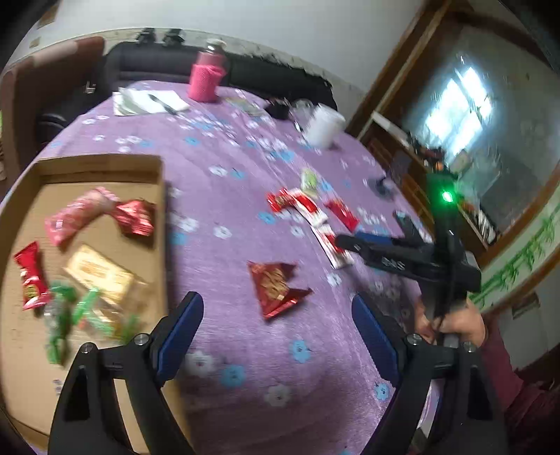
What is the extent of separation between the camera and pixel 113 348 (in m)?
0.061

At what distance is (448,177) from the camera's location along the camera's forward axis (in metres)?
0.144

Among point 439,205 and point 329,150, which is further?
point 329,150

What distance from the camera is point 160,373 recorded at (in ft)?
0.187

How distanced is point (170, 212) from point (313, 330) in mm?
203

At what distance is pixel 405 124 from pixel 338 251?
157.9 centimetres

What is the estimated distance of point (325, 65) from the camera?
4.412 ft

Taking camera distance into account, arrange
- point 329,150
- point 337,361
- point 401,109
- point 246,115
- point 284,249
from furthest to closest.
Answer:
point 401,109 → point 329,150 → point 246,115 → point 284,249 → point 337,361

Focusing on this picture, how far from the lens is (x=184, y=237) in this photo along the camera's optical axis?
0.703 feet

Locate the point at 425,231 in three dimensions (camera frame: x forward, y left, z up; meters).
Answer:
(0.492, -0.405, 0.012)

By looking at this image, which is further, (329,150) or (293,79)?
(293,79)

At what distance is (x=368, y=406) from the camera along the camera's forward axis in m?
0.161

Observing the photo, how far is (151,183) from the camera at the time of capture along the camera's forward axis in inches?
9.27

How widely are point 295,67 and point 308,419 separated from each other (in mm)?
1922

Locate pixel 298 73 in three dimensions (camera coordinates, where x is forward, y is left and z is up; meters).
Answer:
(1.281, -0.155, 1.216)

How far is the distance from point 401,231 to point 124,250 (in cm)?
50.9

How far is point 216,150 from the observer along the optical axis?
0.339 m

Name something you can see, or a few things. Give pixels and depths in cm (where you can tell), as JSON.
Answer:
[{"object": "purple tablecloth", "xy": [224, 196], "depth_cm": 28.0}, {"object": "window", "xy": [459, 112]}]
